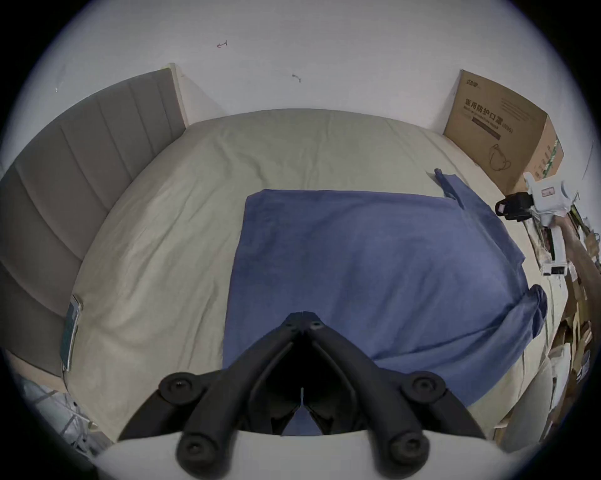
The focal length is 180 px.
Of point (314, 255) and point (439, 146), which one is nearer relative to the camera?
point (314, 255)

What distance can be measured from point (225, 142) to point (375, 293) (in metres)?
0.550

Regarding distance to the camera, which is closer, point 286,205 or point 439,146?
point 286,205

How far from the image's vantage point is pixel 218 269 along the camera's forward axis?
8.50 inches

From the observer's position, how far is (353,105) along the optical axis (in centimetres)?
69.9

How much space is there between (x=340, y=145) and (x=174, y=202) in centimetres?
42.7

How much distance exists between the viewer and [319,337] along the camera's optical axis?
7.6cm

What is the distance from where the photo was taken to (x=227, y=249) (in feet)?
0.769

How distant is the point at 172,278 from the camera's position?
0.204m

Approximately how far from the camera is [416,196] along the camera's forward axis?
0.306m

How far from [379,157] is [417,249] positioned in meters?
0.287

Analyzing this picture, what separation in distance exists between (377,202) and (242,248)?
235 millimetres

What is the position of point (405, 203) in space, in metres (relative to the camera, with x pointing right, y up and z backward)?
(0.198, 0.070, -0.293)

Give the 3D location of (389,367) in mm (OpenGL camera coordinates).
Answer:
(96, -137, -145)

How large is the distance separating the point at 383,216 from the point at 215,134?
61.2cm

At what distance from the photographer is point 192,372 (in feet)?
0.451

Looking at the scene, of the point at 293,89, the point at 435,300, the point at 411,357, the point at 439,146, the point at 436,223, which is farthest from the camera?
the point at 293,89

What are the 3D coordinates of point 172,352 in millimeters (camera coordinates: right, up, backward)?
(-151, -132, -147)

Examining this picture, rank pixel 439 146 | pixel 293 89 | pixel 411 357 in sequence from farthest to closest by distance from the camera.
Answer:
pixel 293 89 > pixel 439 146 > pixel 411 357

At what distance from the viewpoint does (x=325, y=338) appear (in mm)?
74

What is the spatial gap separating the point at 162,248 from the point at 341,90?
943 mm

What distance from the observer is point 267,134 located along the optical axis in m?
0.483

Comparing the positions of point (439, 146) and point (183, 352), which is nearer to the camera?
point (183, 352)
